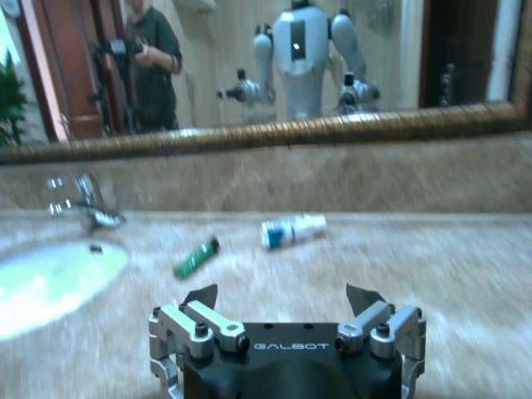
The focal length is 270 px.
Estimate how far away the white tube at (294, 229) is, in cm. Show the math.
Physical span ≈ 14.4 cm
Edge pixels: (261, 236), (326, 224)
Span in the image = √((326 - 261)² + (236 - 224)²) = 66 px
Depth = focal length × physical span / span in the image = 270 × 14.4 / 66 = 58.9 cm
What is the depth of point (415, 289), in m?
0.420
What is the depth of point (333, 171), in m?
0.642
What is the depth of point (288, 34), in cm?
134.1
